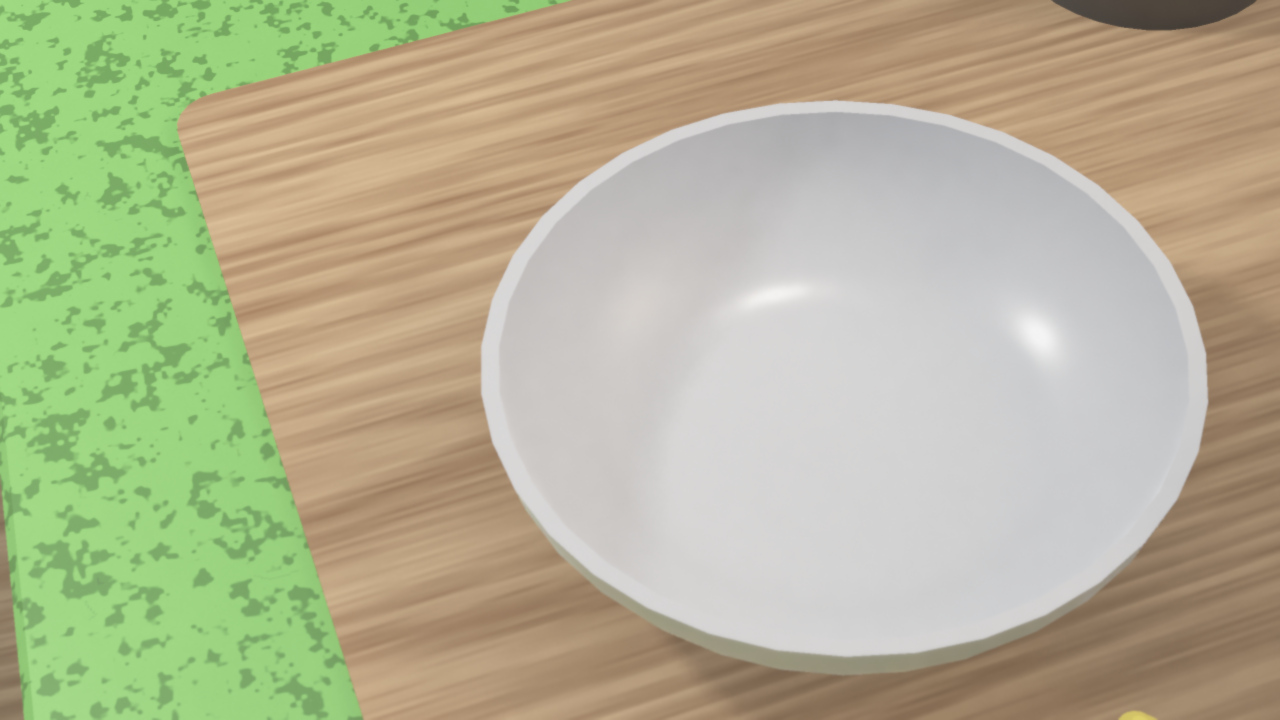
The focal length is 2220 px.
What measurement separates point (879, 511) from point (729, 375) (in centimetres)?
4.0

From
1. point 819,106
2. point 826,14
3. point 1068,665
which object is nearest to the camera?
point 1068,665

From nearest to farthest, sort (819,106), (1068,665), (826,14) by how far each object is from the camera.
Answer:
(1068,665) → (819,106) → (826,14)

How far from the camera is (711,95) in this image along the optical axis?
18.18 inches

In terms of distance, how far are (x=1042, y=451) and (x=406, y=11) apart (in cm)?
18.0

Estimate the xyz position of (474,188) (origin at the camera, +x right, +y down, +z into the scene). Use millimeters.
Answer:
(-33, -35, 447)

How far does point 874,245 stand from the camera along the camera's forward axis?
0.42m

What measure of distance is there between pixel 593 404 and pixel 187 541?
0.08 metres

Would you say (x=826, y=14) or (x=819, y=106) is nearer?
(x=819, y=106)

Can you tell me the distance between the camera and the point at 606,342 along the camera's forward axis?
0.40 m

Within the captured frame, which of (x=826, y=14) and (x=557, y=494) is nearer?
(x=557, y=494)

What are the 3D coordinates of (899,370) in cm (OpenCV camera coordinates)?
(4.8, 0.2, 40.7)

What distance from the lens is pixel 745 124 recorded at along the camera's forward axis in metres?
0.41

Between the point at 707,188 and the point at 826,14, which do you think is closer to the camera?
the point at 707,188

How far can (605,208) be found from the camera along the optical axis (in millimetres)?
405

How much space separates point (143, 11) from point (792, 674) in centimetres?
22.1

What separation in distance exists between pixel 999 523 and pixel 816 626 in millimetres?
40

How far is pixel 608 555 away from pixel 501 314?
0.152ft

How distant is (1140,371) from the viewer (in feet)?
1.26

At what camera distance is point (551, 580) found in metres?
0.38

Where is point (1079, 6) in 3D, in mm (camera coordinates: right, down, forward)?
(94, -75, 472)

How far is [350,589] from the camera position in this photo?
0.39 meters

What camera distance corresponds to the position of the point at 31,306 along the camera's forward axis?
433 millimetres
